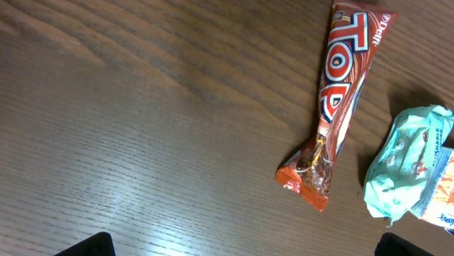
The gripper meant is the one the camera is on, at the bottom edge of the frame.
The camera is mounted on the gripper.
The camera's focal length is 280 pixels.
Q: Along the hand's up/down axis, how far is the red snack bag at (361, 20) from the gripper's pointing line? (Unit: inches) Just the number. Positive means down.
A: -2.8
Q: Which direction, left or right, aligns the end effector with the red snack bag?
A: right
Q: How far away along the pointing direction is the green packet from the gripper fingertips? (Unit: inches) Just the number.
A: 5.4
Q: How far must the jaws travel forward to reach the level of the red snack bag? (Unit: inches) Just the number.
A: 6.3
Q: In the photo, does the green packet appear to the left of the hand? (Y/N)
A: N
